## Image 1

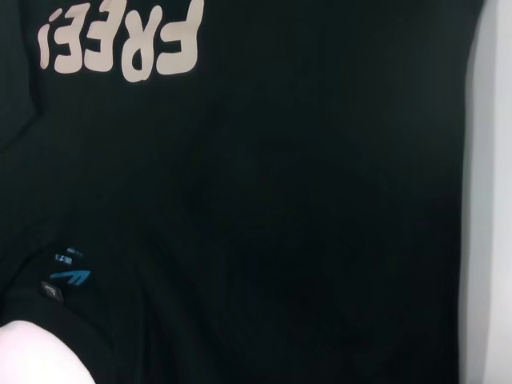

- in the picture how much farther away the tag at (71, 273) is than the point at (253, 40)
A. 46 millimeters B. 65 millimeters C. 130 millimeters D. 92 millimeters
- B
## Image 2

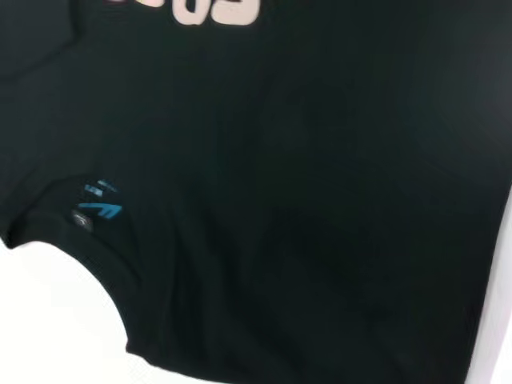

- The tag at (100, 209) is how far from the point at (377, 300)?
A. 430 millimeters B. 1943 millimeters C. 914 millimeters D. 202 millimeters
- D
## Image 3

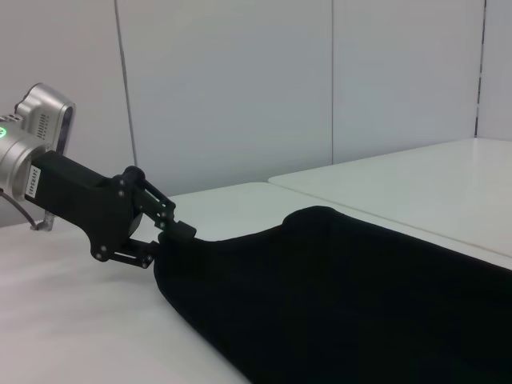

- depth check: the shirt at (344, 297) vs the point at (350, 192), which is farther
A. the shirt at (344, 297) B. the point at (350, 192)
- B
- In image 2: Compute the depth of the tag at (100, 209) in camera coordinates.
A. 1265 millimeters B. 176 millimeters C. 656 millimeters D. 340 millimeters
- D
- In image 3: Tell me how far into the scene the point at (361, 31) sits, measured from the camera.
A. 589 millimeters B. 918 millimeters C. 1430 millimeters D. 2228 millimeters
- B
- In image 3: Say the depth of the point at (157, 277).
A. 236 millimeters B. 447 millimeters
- B
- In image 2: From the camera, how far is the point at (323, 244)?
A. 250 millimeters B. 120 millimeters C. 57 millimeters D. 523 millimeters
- A
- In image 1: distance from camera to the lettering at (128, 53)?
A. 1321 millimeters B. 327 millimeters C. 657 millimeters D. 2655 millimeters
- B
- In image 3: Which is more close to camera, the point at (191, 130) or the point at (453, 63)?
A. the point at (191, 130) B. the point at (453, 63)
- A
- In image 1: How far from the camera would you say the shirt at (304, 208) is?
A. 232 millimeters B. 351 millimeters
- A
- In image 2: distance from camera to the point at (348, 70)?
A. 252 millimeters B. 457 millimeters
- A
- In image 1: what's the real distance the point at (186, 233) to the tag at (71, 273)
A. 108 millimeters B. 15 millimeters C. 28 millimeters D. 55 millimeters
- A
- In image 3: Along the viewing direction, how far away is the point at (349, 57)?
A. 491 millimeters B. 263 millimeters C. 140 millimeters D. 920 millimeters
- D
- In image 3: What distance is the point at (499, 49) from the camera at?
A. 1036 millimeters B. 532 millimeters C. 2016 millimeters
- A
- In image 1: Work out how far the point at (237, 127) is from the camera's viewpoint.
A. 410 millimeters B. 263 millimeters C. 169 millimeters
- B
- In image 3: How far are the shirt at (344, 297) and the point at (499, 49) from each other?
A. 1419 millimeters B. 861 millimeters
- B
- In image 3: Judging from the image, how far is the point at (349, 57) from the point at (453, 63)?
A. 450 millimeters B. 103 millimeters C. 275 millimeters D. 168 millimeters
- C
